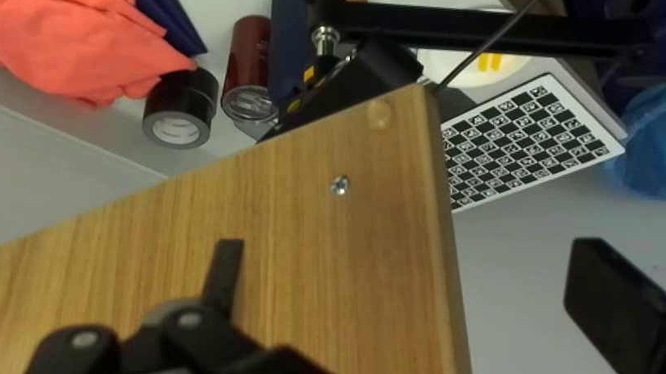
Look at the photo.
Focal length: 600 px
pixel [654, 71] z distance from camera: 43.0 centimeters.
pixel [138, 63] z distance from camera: 92.0 centimeters.
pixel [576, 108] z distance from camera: 107.8 centimeters.
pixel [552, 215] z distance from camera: 156.6 centimeters.
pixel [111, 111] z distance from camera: 108.7 centimeters.
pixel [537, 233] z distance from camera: 155.6 centimeters.
